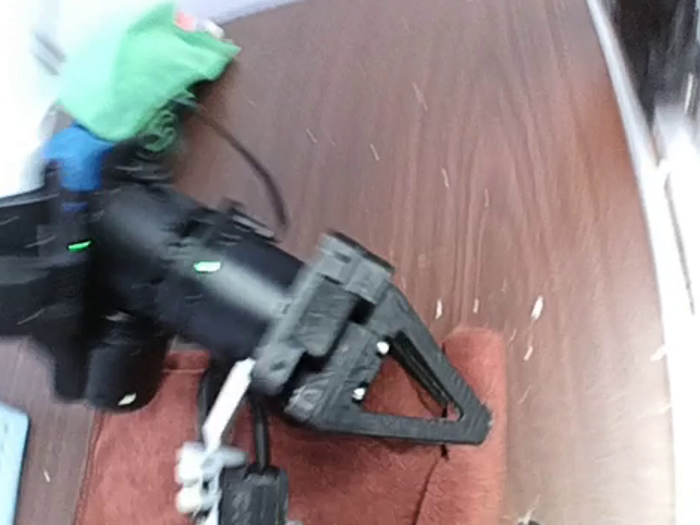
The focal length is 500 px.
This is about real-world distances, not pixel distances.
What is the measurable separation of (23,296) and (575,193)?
0.28 m

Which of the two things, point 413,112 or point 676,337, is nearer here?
point 676,337

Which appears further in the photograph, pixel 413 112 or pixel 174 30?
pixel 174 30

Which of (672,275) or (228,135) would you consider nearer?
(672,275)

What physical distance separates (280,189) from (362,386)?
0.668ft

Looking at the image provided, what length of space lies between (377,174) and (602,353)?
0.607 feet

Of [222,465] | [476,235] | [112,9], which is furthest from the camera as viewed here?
[112,9]

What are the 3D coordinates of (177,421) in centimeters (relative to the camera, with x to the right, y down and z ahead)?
(-11.1, 9.8, 29.6)

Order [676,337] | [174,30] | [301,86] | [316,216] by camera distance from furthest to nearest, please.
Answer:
[174,30], [301,86], [316,216], [676,337]

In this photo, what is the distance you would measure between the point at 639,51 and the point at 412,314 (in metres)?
0.27

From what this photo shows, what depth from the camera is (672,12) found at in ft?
0.85

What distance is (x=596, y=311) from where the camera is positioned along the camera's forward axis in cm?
23.8

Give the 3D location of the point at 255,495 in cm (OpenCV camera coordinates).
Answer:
(-3.8, 9.0, 17.9)

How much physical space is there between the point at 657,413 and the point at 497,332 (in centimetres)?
9.3

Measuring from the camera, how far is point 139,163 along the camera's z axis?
21.4 cm

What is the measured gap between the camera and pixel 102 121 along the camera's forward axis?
0.41 metres

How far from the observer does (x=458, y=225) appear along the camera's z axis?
0.963ft

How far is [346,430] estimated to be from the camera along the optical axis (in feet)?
0.61

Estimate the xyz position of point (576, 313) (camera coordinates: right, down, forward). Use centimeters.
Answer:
(11.7, 2.6, 24.1)

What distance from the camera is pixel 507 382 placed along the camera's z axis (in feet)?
0.78

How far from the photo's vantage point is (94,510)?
11.28 inches

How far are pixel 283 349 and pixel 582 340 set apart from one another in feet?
0.50

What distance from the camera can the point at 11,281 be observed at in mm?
150
